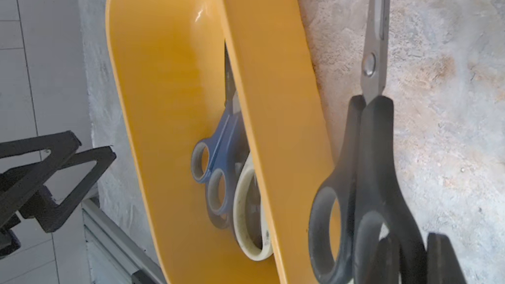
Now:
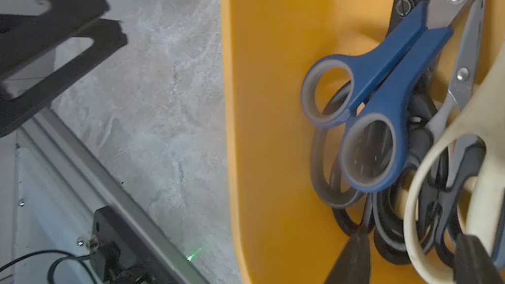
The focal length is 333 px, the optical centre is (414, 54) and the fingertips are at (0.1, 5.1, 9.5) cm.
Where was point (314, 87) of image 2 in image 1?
[199, 160]
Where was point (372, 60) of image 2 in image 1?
[212, 139]
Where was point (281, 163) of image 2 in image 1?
[185, 209]
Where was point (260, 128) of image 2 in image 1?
[166, 191]
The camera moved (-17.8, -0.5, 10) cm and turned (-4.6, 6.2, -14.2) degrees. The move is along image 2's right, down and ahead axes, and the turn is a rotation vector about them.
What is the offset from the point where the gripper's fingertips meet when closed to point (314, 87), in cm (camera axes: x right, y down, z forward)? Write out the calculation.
Same point in image 1: (199, 160)
Lens distortion: small
Corrected for the turn = (199, 160) rotated by (4.6, -6.2, 14.2) degrees = (130, 75)
Disparity in x = 130 − 314 = -184 px
Pixels from centre = 130 − 414 = -284 px
Depth = (focal length × move right − pixels from centre × move ahead) / disparity = (333 × (-17.8) − (-284) × 10) / (-184) = (-5927.4 − (-2840)) / (-184) = -3087.4 / (-184) = 16.8 cm
Right of the camera ≈ -5.0 cm
Down from the camera ≈ 1.5 cm
Offset = (right, down, depth) − fingertips = (-5.0, 1.5, 16.8) − (0.1, 5.1, 9.5) = (-5.1, -3.6, 7.3) cm
Between the fingers? no
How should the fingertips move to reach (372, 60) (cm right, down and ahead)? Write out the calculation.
Same point in image 1: (212, 139)
Lens distortion: small
Corrected for the turn = (212, 139) rotated by (4.6, -6.2, 14.2) degrees = (149, 57)
Disparity in x = 149 − 372 = -223 px
Pixels from centre = 149 − 414 = -265 px
Depth = (focal length × move right − pixels from centre × move ahead) / disparity = (333 × (-17.8) − (-265) × 10) / (-223) = (-5927.4 − (-2650)) / (-223) = -3277.4 / (-223) = 14.7 cm
Right of the camera = (x − centre x) × depth / focal length = (372 − 414) × 14.7 / 333 = -1.9 cm
Down from the camera = (y − centre y) × depth / focal length = (60 − 54) × 14.7 / 333 = 0.3 cm
Offset = (right, down, depth) − fingertips = (-1.9, 0.3, 14.7) − (0.1, 5.1, 9.5) = (-2.0, -4.8, 5.2) cm
Between the fingers? no
